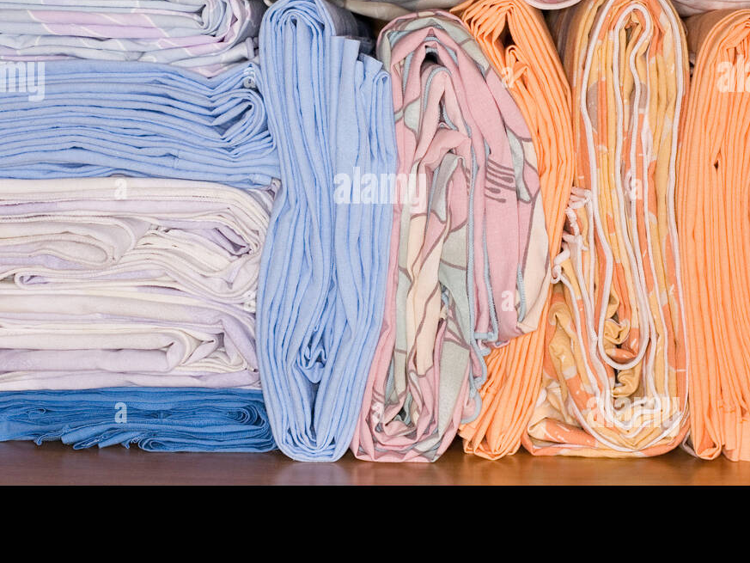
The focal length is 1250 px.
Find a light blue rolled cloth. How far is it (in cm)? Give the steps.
Position in the image: (324, 223)
Opposite edges: (317, 461), (324, 2)
Apparent size = sqrt((324 - 317)^2 + (461 - 2)^2) = 459 px
True size: about 31.8 cm
Distance = focal length * true size / apparent size = 1250 * 31.8 / 459 = 86.6 cm
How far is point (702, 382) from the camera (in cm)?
87.3
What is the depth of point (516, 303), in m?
0.865
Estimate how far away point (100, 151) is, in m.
0.883
